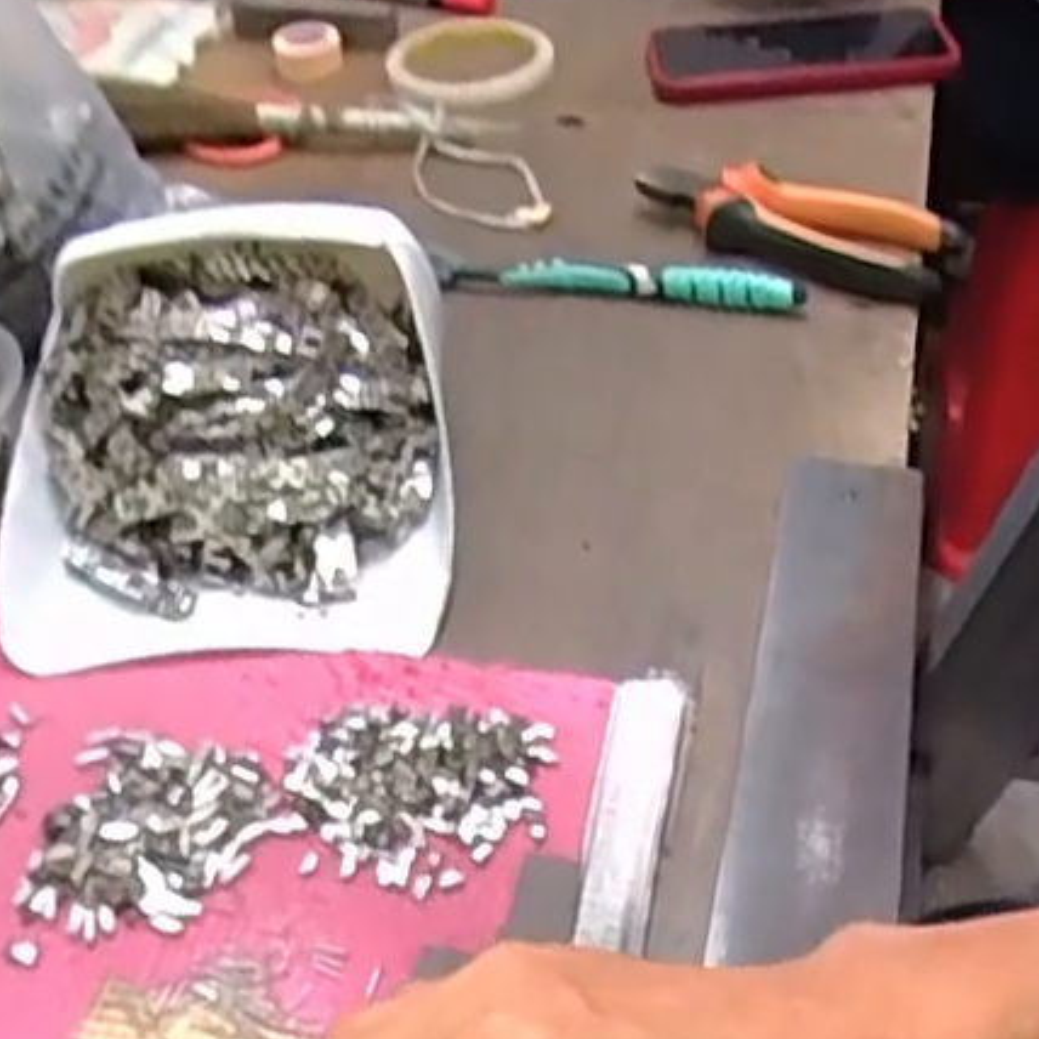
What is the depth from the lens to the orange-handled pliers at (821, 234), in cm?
66.2
